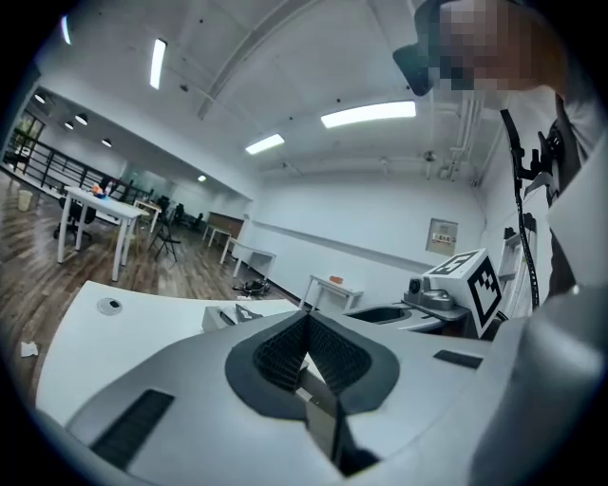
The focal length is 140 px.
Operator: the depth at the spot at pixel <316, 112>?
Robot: Roughly 2.05 m from the viewpoint.
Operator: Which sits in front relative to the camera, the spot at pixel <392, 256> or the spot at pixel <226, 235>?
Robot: The spot at pixel <392, 256> is nearer.
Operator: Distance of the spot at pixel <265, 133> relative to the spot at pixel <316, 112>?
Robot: They're about 1.48 m apart.
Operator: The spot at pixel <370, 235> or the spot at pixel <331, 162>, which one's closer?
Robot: The spot at pixel <370, 235> sits closer.
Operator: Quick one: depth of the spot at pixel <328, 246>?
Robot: Approximately 2.91 m.
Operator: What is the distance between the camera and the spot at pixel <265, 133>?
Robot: About 2.91 m from the camera.
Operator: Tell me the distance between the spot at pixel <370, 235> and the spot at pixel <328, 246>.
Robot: Somewhere around 0.86 m.
